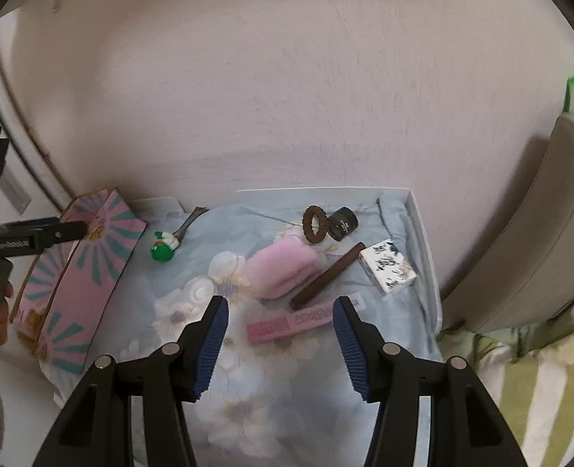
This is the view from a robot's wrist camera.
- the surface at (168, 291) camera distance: 11.4 inches.
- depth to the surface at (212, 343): 3.5 inches.
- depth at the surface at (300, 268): 10.8 inches.
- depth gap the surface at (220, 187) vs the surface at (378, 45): 7.1 inches.
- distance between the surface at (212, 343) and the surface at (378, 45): 10.6 inches.
